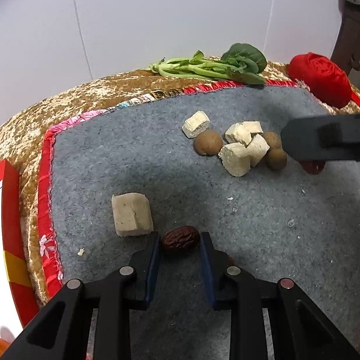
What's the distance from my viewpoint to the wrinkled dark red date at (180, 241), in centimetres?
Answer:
Roughly 11.0 centimetres from the viewpoint.
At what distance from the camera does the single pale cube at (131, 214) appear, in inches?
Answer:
4.3 inches from the camera.
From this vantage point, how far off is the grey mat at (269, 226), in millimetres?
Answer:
Roughly 127 millimetres from the viewpoint.
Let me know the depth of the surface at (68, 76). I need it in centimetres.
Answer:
Its depth is about 22.4 centimetres.
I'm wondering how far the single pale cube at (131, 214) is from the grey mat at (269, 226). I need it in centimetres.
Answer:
Roughly 10.4 centimetres.
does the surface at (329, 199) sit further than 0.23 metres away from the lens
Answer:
no
